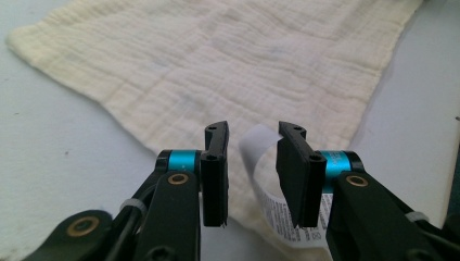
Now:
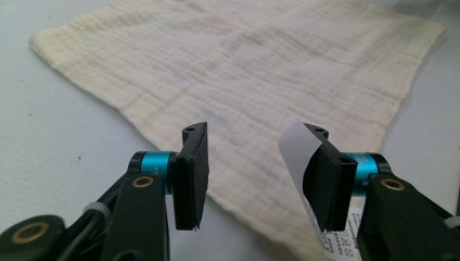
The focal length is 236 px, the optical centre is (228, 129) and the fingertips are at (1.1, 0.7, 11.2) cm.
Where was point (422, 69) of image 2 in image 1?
[404, 35]
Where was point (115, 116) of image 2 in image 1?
[96, 109]
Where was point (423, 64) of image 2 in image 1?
[406, 30]
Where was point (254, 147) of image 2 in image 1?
[232, 130]
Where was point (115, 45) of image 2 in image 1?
[93, 36]
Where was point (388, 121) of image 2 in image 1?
[369, 94]
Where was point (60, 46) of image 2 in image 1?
[37, 43]
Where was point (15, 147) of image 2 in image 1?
[3, 146]
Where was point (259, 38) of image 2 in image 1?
[236, 14]
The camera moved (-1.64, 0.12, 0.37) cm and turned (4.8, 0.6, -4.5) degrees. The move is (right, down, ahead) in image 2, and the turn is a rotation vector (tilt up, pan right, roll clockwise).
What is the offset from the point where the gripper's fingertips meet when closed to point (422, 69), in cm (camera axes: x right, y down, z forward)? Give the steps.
In image 1: (404, 35)
Lens distortion: small
Corrected for the turn = (404, 35) rotated by (-4.8, -0.6, 4.5) degrees = (401, 71)
Shift in x = 401 - 422 = -21 px
Pixels from centre = 401 - 228 = 173 px
Depth = (focal length * move right - pixels from centre * move ahead) / shift = (236 * (-1.64) - 173 * 0.37) / (-21) = (-387.04 - 64.01) / (-21) = -451.05 / (-21) = 21.5 cm
Right of the camera ≈ 17.9 cm
Down from the camera ≈ -5.6 cm
From the fingertips = (right, down, depth) - fingertips = (17.9, -5.6, 21.5) - (1.1, 0.7, 11.2) = (16.8, -6.3, 10.3) cm
Between the fingers? no
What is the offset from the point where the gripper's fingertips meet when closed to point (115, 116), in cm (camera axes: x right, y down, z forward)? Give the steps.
In image 1: (96, 109)
Lens distortion: small
Corrected for the turn = (96, 109) rotated by (-4.8, -0.6, 4.5) degrees = (95, 118)
Shift in x = 95 - 115 = -20 px
Pixels from centre = 95 - 228 = -133 px
Depth = (focal length * move right - pixels from centre * move ahead) / shift = (236 * (-1.64) - (-133) * 0.37) / (-20) = (-387.04 - (-49.21)) / (-20) = -337.83 / (-20) = 16.9 cm
Right of the camera = (x - centre x) * depth / focal length = (115 - 228) * 16.9 / 236 = -8.1 cm
Down from the camera = (y - centre y) * depth / focal length = (116 - 129) * 16.9 / 236 = -0.9 cm
From the fingertips = (right, down, depth) - fingertips = (-8.1, -0.9, 16.9) - (1.1, 0.7, 11.2) = (-9.2, -1.6, 5.7) cm
Between the fingers? no
